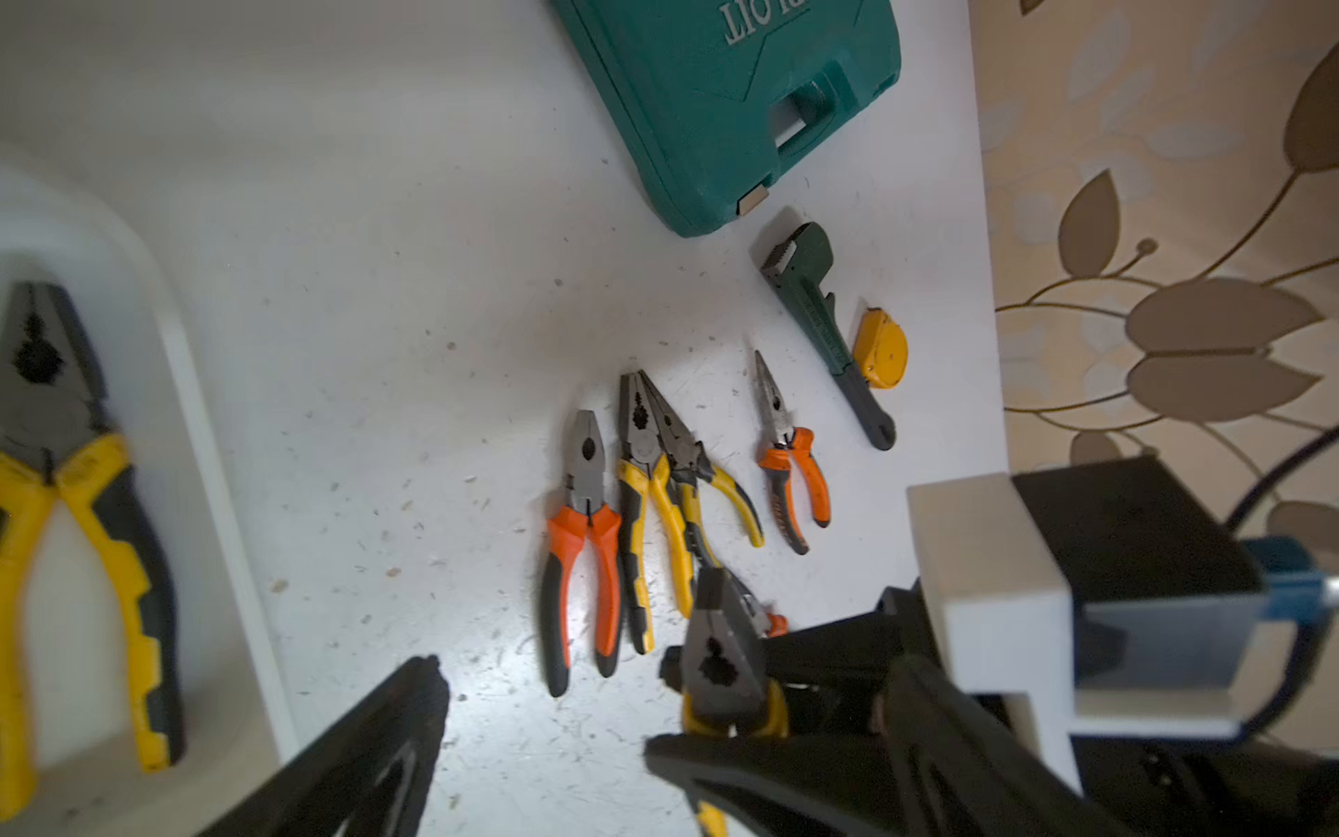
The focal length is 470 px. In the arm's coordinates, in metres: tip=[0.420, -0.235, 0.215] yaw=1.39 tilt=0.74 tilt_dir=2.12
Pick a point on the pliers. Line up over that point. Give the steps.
Pliers: pixel (583, 515)
Spot straight below the gripper: (468, 512)
Offset right in the image ≈ 0.060 m
Offset up in the image ≈ -0.005 m
Image right, in the arm's axes = (cos(yaw), sin(yaw)) = (cos(1.39), sin(1.39)) = (0.180, 0.984)
Image up, in the arm's axes = (-sin(yaw), cos(yaw)) = (-0.984, 0.180)
Move = offset right × image right + offset up × image up = 0.060 × (0.180, 0.984) + (-0.005) × (-0.984, 0.180) = (0.016, 0.058) m
Goal = tip + move = (0.420, -0.235) + (0.016, 0.058) = (0.436, -0.177) m
Distance to move = √(0.016² + 0.058²) = 0.060 m
Lined up before the move (within 0.02 m)? 0.060 ≥ 0.02, so no
